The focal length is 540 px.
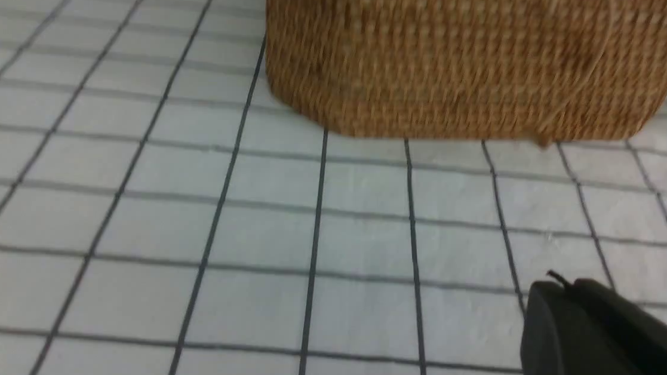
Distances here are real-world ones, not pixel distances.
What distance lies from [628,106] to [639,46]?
1.69 inches

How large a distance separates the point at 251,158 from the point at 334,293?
0.311 feet

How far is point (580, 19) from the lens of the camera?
0.267 metres

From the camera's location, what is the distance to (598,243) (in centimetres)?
27.3

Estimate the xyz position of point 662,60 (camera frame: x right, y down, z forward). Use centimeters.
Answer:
(18.1, -7.0, 29.1)

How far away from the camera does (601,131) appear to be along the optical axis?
32.6 centimetres

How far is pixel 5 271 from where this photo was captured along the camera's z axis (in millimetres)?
229

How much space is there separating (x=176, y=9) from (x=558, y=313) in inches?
14.53

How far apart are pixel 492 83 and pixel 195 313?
192 mm

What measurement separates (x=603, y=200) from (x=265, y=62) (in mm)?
224

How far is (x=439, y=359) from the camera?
218 mm

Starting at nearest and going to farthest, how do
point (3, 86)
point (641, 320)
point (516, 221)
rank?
point (641, 320), point (516, 221), point (3, 86)

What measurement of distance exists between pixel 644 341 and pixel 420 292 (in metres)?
0.152

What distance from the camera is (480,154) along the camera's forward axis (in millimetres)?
313

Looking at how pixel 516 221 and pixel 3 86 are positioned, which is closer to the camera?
pixel 516 221

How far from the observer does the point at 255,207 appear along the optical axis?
0.876ft

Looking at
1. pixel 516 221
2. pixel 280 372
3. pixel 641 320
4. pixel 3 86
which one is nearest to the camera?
pixel 641 320

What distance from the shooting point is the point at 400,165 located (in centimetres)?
29.9

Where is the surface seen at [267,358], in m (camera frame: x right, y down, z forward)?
(-0.026, 0.067, 0.212)

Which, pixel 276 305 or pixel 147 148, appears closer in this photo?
pixel 276 305

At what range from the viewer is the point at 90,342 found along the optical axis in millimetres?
210

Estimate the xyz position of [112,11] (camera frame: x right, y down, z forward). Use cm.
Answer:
(-15.5, -12.4, 38.5)

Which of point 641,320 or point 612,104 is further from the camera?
point 612,104
